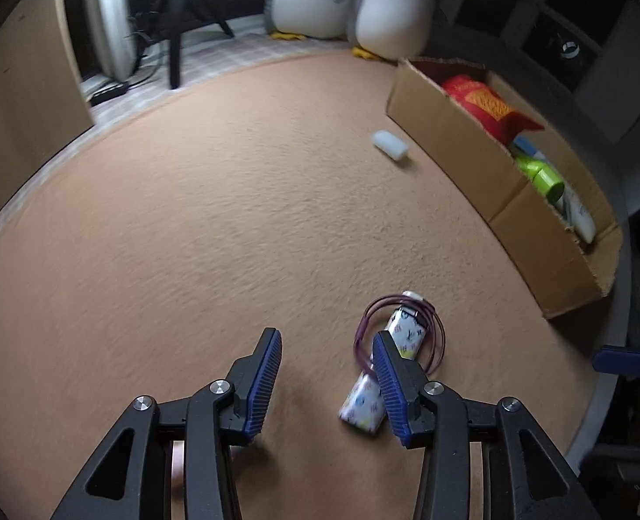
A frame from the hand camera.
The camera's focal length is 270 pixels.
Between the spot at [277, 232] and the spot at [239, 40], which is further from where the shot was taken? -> The spot at [239, 40].
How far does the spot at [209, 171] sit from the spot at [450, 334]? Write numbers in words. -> Twenty-one centimetres.
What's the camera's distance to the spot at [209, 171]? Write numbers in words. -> Nineteen centimetres.
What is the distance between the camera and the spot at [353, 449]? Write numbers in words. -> Twelve centimetres.
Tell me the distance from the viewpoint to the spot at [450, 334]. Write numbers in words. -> Fifteen centimetres.
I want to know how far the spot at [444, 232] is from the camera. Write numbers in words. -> Nineteen centimetres.
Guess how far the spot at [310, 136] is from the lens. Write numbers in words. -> Twenty-one centimetres.
